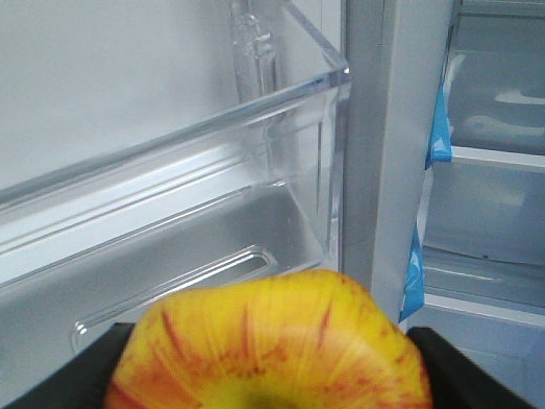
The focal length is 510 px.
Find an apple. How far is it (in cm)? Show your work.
Pixel: (274, 388)
Edge pixels: (109, 385), (428, 385)
Apparent size = 428 − 109 = 319 px
Real size ≈ 5.8 cm
Distance from the camera = focal length × real size / apparent size = 510 × 5.8 / 319 = 9.3 cm
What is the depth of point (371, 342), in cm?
9.1
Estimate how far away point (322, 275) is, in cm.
10.1
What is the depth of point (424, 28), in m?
0.198
